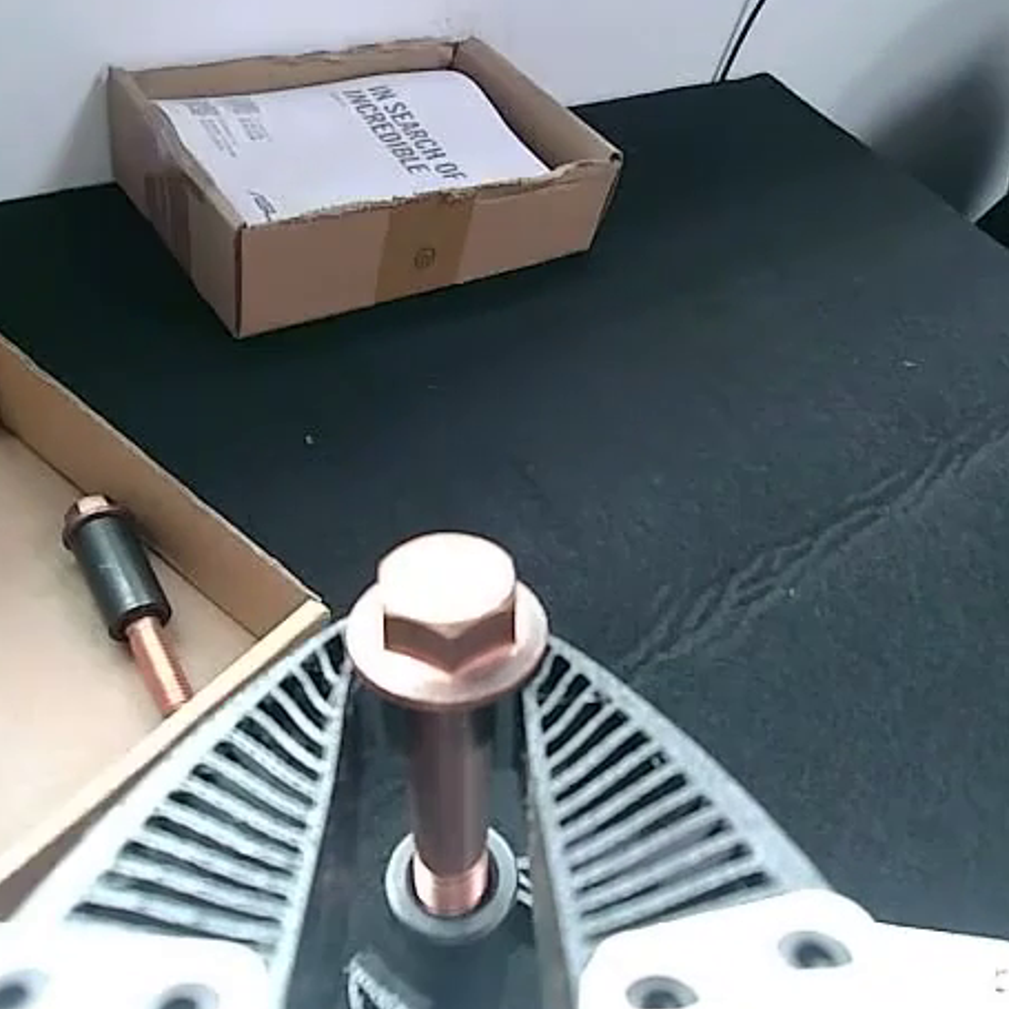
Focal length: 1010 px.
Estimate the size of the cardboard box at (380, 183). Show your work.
Real size: about 20.6 cm
Edges: (138, 206), (620, 161)
Apparent size = sqrt((620 - 138)^2 + (206 - 161)^2) = 484 px
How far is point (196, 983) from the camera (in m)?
0.071
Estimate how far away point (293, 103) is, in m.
0.421
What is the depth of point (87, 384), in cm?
34.8
